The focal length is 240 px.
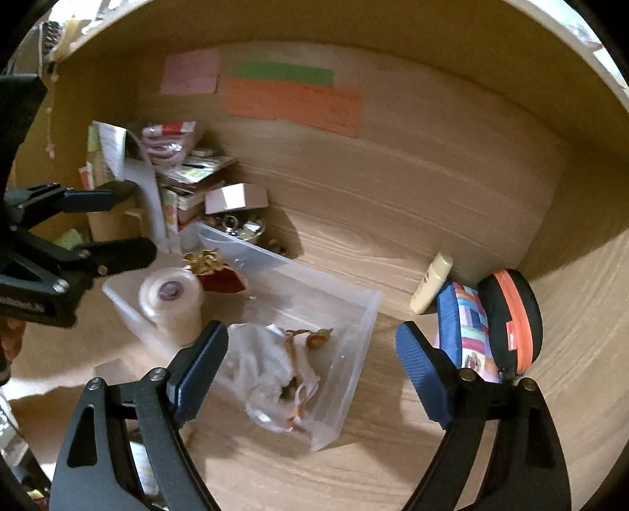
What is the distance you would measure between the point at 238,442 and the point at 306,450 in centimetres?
6.3

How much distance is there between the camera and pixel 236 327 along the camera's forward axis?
207mm

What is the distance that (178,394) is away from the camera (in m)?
0.062

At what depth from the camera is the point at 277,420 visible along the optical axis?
134 millimetres

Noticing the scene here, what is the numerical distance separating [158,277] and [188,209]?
0.130 metres

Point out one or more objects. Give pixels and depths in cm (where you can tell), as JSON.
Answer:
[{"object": "crumpled clear bag", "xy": [271, 374]}, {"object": "white tape roll", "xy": [171, 305], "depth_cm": 20.2}, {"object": "blue pencil case", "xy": [468, 330], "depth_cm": 24.2}, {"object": "small cream bottle", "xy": [431, 289], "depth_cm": 31.7}, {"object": "clear plastic bin", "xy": [350, 366]}]

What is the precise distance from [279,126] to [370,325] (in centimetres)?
29.2

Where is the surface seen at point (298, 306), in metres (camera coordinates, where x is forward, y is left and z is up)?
(0.314, 0.016, -0.058)

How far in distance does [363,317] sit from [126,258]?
0.798 ft

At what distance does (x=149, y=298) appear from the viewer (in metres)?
0.201

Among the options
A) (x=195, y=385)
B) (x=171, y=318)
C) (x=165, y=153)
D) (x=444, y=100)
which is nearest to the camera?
(x=195, y=385)

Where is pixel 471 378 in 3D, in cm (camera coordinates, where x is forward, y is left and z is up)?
(6.5, -5.7, -4.2)

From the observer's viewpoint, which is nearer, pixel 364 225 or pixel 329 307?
pixel 329 307

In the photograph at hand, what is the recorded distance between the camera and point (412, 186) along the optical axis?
303mm

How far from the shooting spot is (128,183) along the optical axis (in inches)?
11.23

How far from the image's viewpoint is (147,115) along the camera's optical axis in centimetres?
35.0

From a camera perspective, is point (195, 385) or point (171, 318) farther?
point (171, 318)

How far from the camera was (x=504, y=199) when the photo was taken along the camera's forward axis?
256 millimetres
